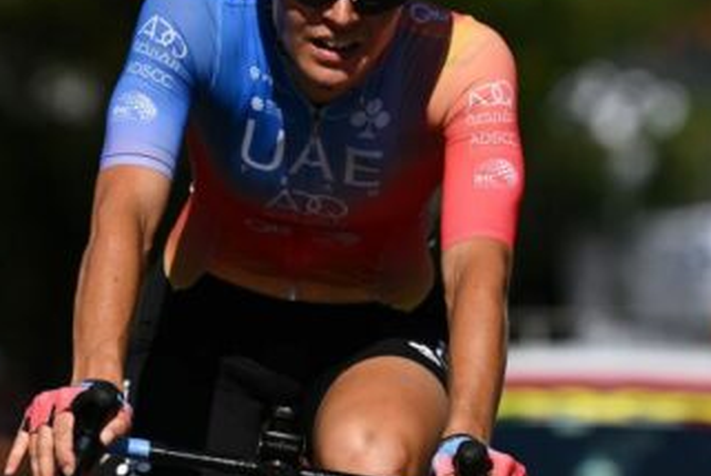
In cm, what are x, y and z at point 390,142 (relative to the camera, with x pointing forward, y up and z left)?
(1512, 17, -6)

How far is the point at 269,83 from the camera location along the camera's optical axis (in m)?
15.1

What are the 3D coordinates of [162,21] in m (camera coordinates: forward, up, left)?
(14.95, 0.38, 0.34)

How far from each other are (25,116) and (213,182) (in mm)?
50167

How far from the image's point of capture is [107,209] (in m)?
14.4

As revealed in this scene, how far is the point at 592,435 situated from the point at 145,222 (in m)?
8.17

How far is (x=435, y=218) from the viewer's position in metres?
17.5

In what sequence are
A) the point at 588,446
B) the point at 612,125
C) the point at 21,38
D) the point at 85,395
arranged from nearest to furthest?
the point at 85,395 < the point at 588,446 < the point at 21,38 < the point at 612,125

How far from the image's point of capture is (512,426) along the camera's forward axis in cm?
2248

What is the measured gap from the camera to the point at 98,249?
14167mm

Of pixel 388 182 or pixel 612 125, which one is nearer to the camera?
pixel 388 182

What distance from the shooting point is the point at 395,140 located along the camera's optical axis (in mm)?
15140

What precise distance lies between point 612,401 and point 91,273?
8637mm

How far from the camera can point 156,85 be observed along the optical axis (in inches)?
579

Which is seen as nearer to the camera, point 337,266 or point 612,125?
point 337,266

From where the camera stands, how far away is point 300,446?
47.4 ft

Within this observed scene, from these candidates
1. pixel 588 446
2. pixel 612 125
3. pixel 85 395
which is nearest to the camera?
pixel 85 395

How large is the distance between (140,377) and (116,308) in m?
1.23

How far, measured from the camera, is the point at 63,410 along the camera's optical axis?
1330 cm

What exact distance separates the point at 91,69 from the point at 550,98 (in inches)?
371

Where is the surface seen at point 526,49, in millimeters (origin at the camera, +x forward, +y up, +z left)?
(67363, 1483, -1343)

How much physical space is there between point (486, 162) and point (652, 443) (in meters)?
7.83

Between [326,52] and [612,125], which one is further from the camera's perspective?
[612,125]
